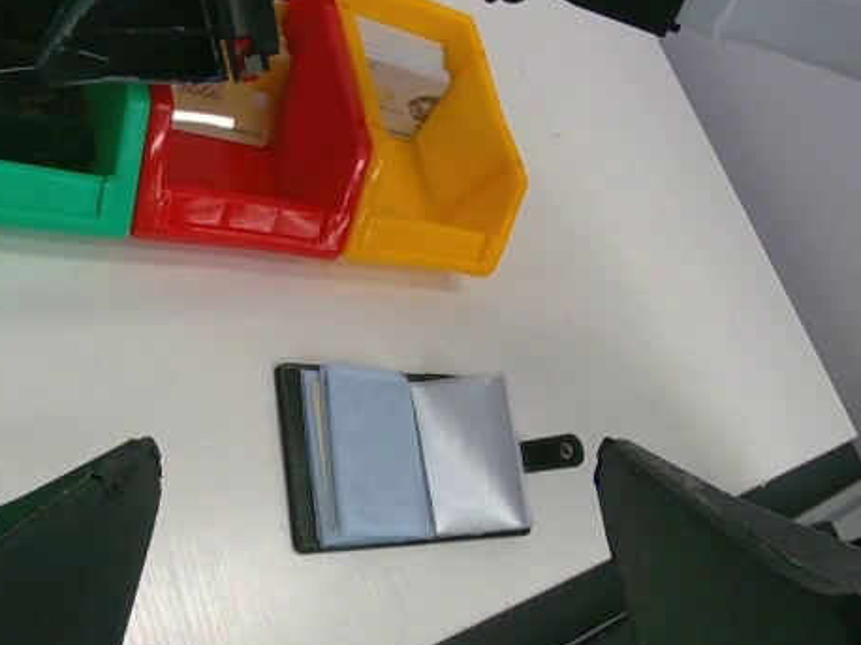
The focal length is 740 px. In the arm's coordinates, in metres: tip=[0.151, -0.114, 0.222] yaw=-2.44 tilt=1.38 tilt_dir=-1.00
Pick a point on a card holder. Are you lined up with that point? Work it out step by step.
Card holder: pixel (549, 454)
Where the gripper would land, going straight down: (105, 595)
Error right in the picture ≈ 0.256 m
Error up in the picture ≈ 0.107 m
Picture right, in the arm's axes = (cos(yaw), sin(yaw)) = (cos(-2.44), sin(-2.44)) = (-0.764, -0.645)
Picture up, in the arm's axes = (-sin(yaw), cos(yaw)) = (0.645, -0.764)
Move = error right · picture right + error up · picture up = 0.256 · (-0.764, -0.645) + 0.107 · (0.645, -0.764) = (-0.127, -0.247) m
Target = tip + move = (0.151, -0.114) + (-0.127, -0.247) = (0.024, -0.361) m
Distance to move = √((-0.127)² + (-0.247)²) = 0.278 m
Lined up (within 0.02 m)? 0.278 ≥ 0.02, so no
